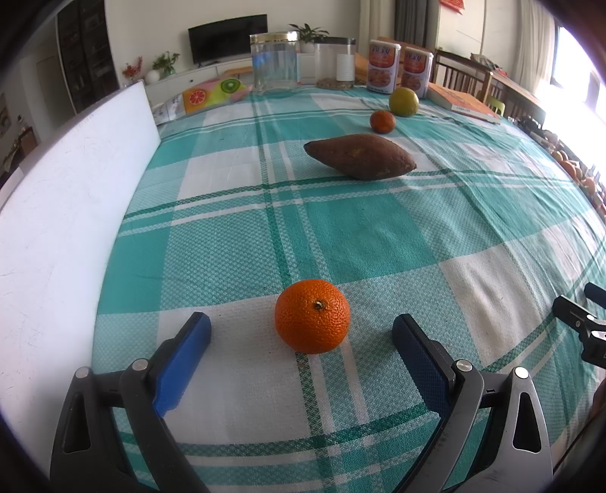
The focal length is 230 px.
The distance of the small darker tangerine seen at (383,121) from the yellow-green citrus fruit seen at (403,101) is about 0.100 m.
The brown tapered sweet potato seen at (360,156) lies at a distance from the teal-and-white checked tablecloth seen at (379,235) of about 0.066 m.
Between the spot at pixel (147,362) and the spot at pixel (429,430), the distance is 0.128 m.
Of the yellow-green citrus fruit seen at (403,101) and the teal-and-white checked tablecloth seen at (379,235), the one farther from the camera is the yellow-green citrus fruit.
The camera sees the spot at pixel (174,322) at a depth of 0.113 m.
